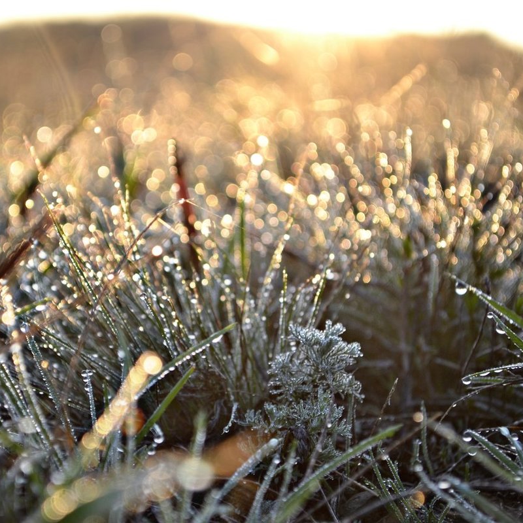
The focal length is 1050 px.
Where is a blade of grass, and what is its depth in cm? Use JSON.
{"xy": [163, 406], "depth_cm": 41.9}
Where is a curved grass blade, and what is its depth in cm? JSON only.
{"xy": [185, 357], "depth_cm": 43.0}
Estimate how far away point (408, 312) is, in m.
0.542
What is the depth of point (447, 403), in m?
0.506
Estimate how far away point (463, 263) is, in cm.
55.2
